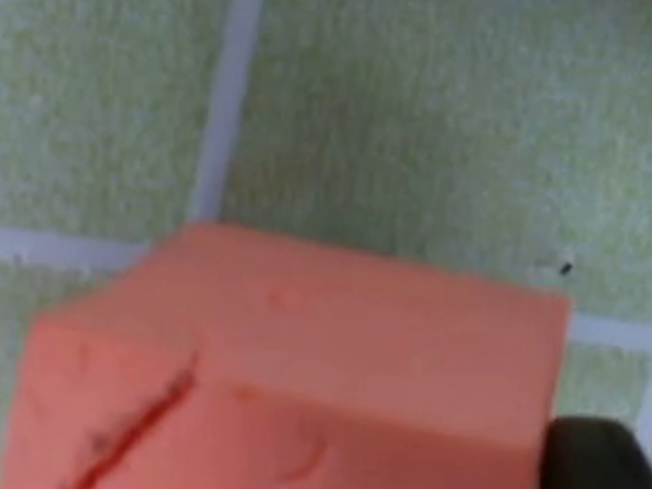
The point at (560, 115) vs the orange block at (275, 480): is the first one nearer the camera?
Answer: no
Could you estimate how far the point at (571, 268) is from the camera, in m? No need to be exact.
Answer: approximately 0.15m
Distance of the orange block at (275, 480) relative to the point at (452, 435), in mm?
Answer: approximately 12mm
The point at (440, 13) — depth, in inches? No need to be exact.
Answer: approximately 5in
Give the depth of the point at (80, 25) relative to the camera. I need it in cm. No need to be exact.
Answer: approximately 13cm
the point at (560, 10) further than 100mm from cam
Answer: yes
